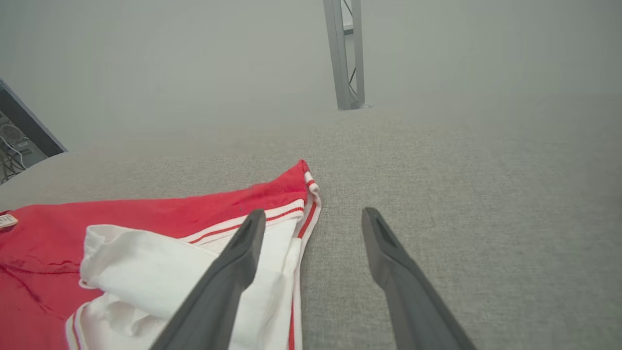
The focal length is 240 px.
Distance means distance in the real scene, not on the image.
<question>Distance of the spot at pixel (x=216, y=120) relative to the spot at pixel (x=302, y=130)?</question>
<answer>18.7 inches</answer>
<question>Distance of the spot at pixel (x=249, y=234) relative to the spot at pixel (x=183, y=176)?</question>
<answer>8.5 inches</answer>
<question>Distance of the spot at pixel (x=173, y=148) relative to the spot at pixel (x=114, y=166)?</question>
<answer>3.3 inches</answer>
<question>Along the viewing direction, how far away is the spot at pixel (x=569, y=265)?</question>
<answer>4.9 inches</answer>
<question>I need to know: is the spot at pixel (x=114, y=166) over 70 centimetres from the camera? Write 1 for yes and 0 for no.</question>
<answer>0</answer>
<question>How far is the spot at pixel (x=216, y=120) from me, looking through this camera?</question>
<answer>26.9 inches</answer>
